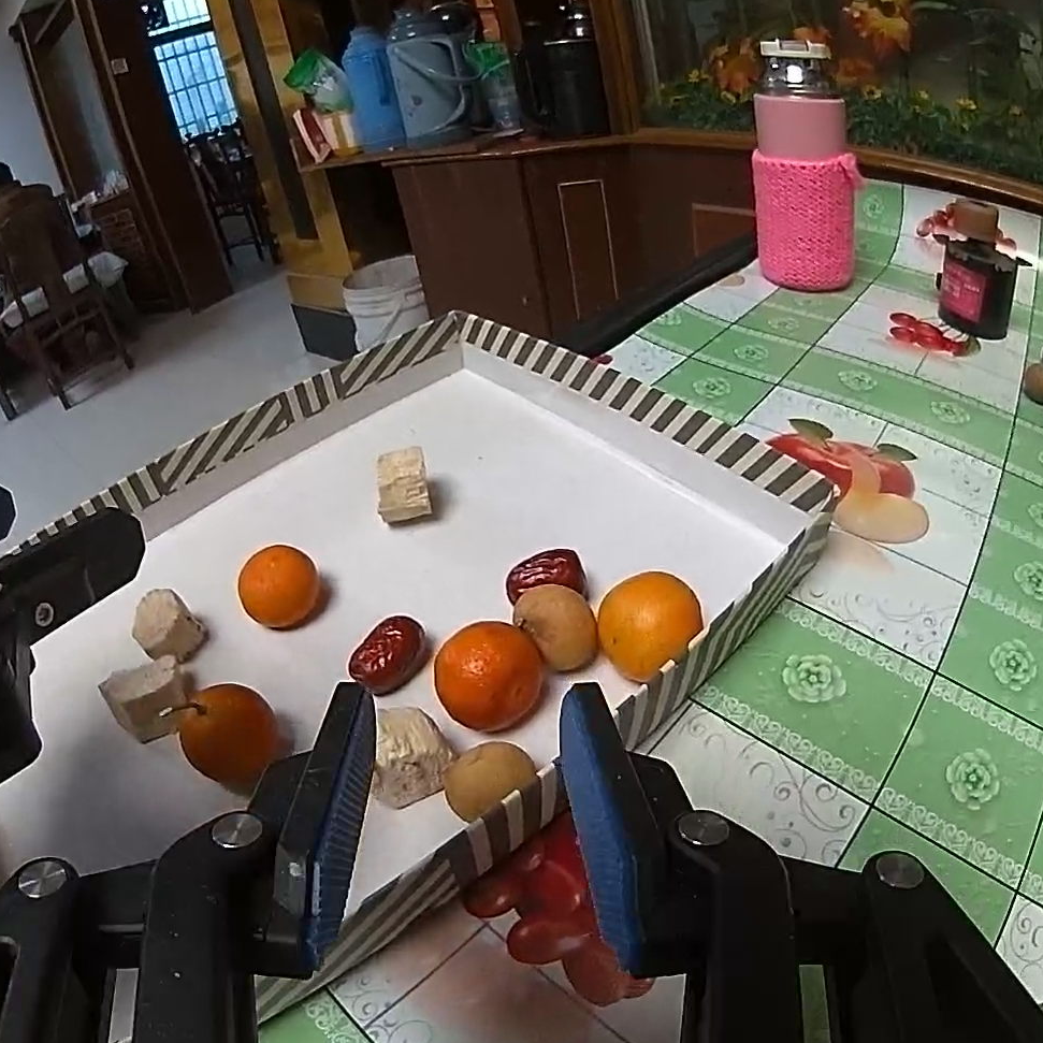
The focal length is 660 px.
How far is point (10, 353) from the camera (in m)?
2.950
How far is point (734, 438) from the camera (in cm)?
24.2
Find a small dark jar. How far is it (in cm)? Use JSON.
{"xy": [976, 287], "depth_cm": 31.8}
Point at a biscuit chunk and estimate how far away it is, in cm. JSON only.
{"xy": [410, 753], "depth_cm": 17.9}
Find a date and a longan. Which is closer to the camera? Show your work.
Date: pixel (387, 653), depth: about 21.4 cm
Longan: pixel (491, 777), depth: about 17.0 cm
Compare the depths: 17.0 < 21.4
Answer: longan
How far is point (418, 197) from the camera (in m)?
1.520
